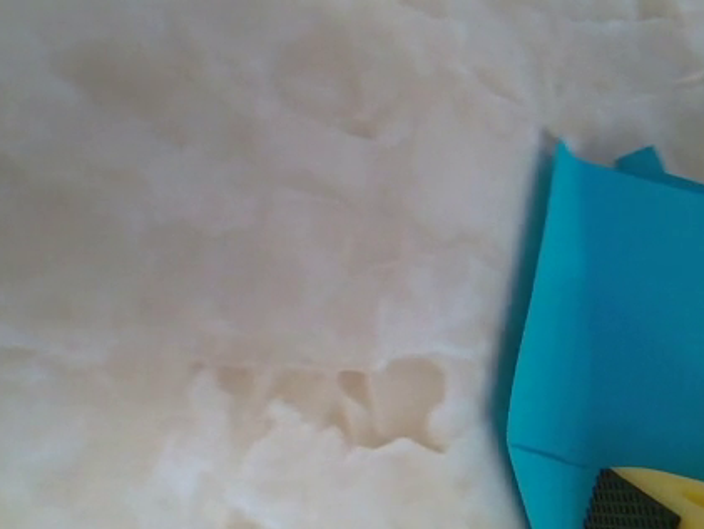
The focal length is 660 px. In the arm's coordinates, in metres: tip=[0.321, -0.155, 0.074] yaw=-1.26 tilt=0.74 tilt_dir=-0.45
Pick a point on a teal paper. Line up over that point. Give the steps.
Teal paper: pixel (666, 325)
Spot straight below the gripper: (116, 422)
Error right in the image ≈ 0.184 m
Error up in the image ≈ 0.018 m
Image right, in the arm's axes = (cos(yaw), sin(yaw)) = (cos(-1.26), sin(-1.26)) = (0.306, -0.952)
Image up, in the arm's axes = (-sin(yaw), cos(yaw)) = (0.952, 0.306)
Move = error right · image right + error up · image up = 0.184 · (0.306, -0.952) + 0.018 · (0.952, 0.306) = (0.073, -0.170) m
Goal = tip + move = (0.321, -0.155) + (0.073, -0.170) = (0.394, -0.325) m
Length of the move = √(0.073² + (-0.170)²) = 0.185 m
Lined up already (within 0.02 m)? 0.185 ≥ 0.02, so no
